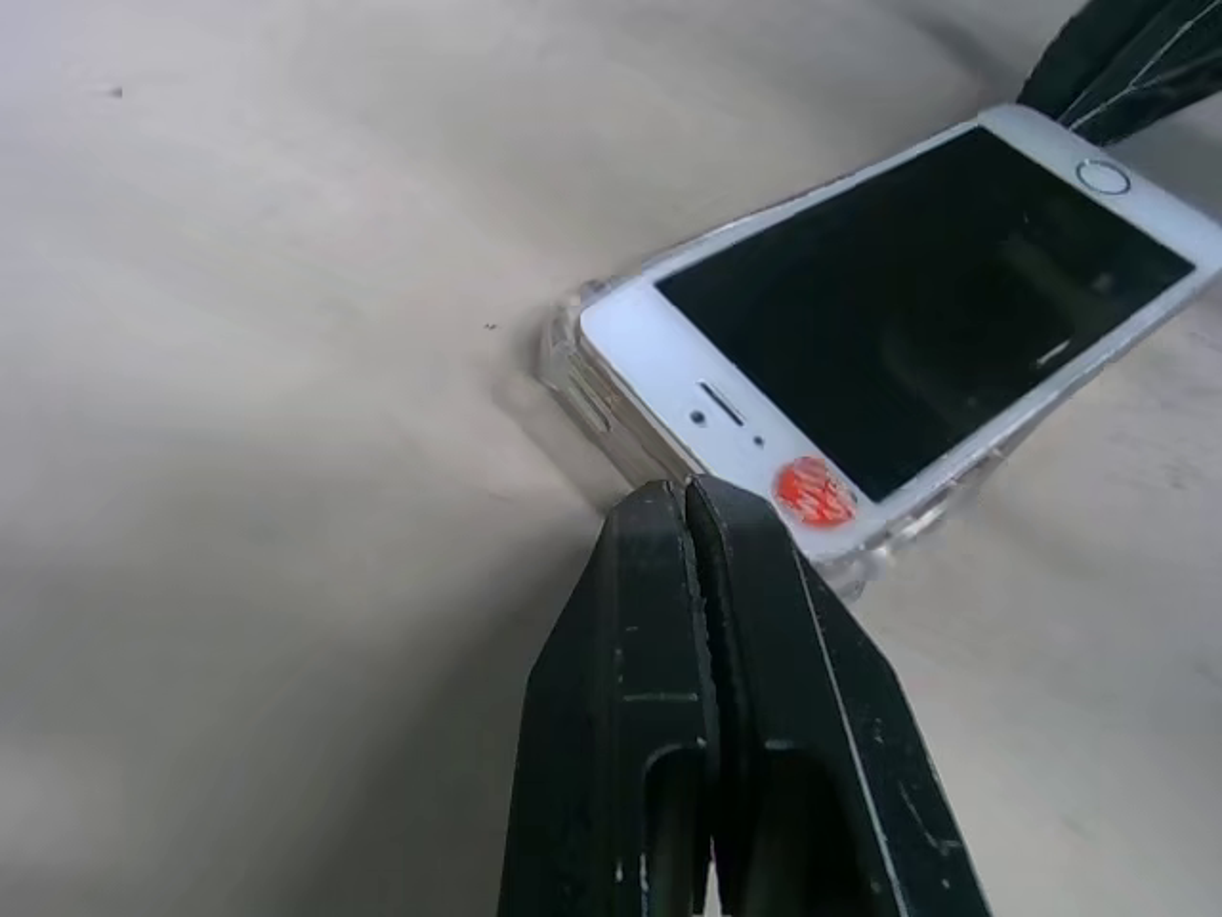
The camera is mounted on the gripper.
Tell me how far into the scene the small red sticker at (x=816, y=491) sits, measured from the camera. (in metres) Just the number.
0.107
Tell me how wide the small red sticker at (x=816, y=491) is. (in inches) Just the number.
0.4
